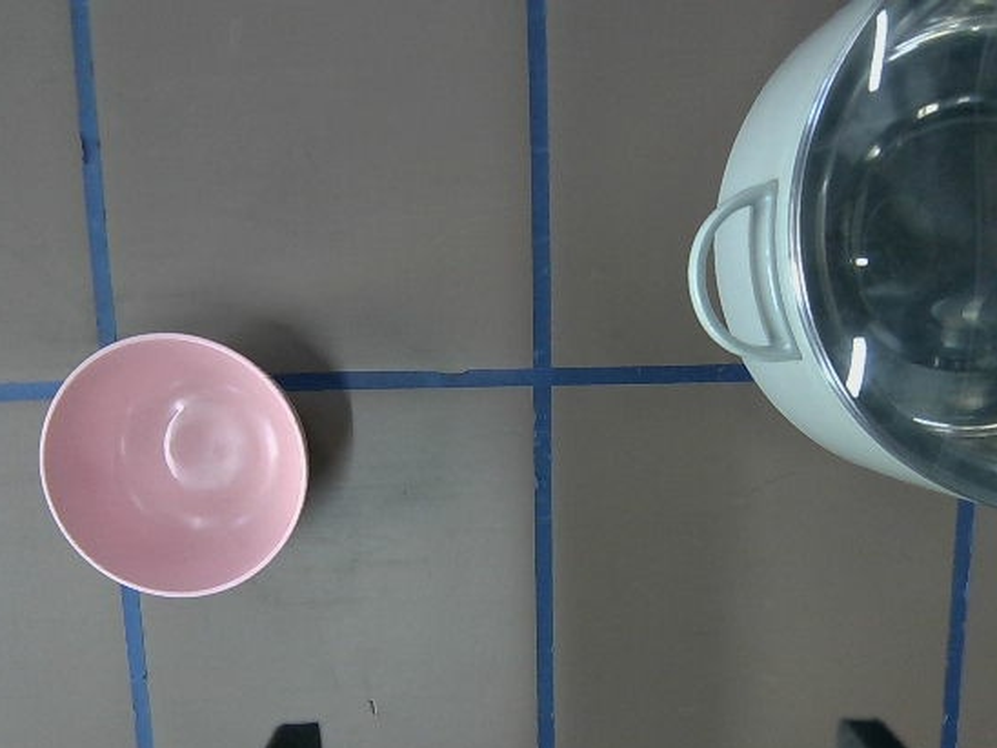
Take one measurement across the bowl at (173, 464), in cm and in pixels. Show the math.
Physical size: about 13.4 cm
Opposite edges: (173, 333), (173, 596)
Size in the image = 596 - 333 = 263 px
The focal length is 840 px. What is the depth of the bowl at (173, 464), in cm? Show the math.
Depth = focal length * physical size / size in the image = 840 * 13.4 / 263 = 42.8 cm
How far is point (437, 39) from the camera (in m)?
0.442
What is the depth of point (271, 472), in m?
0.466
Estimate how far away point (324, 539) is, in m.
0.484
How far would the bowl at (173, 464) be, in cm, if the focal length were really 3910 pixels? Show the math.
Depth = focal length * physical size / size in the image = 3910 * 13.4 / 263 = 199.2 cm
